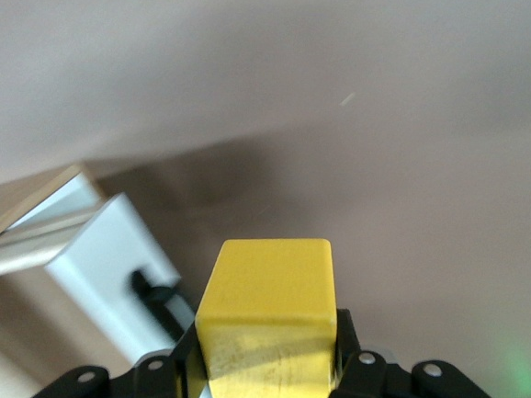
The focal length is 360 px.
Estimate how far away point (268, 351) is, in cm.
13.1
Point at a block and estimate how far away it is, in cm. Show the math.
Position in the image: (266, 316)
Opposite edges: (196, 323), (335, 323)
Size in the image = 335 − 196 = 139 px
True size ≈ 5.0 cm
Distance = focal length × true size / size in the image = 360 × 5.0 / 139 = 12.9 cm
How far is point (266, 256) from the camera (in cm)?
15.8
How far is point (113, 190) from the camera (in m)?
0.448
